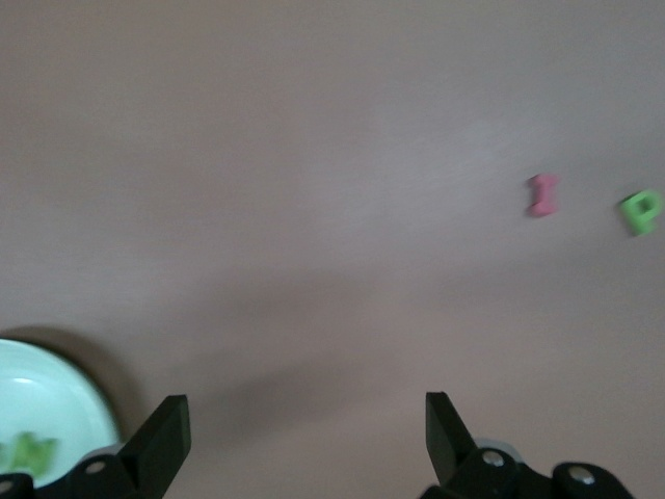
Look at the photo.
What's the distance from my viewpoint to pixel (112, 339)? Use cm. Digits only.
33.4
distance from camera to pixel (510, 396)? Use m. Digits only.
0.335
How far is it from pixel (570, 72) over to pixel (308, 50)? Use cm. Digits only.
21.8
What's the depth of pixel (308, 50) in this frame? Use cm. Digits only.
32.9
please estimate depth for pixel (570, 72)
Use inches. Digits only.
13.0
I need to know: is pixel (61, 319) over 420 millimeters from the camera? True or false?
False
